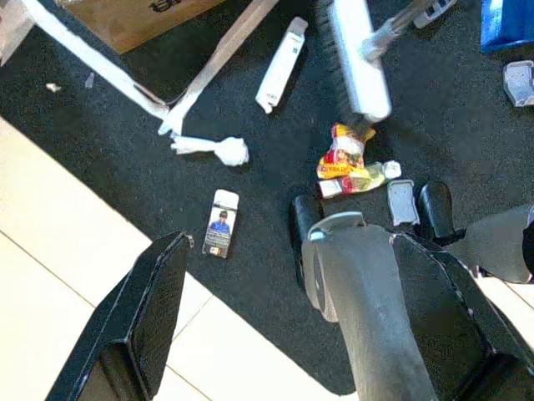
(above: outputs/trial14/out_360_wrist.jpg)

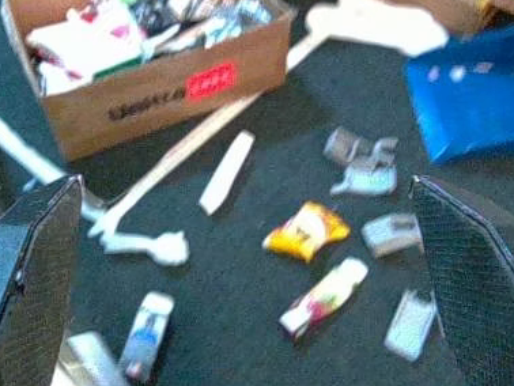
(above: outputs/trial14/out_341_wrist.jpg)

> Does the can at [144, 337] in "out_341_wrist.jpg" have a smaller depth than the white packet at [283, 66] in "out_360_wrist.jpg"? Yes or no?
no
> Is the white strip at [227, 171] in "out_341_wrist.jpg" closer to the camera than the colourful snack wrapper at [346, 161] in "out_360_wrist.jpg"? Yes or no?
no
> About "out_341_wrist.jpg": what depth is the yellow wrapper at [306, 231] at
around 87.0 centimetres
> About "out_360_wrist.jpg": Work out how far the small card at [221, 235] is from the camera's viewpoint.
around 63.7 centimetres
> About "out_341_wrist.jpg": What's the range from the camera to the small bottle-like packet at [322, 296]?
around 82.5 centimetres
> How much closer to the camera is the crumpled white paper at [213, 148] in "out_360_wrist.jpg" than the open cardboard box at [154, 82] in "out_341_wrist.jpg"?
34.5 centimetres
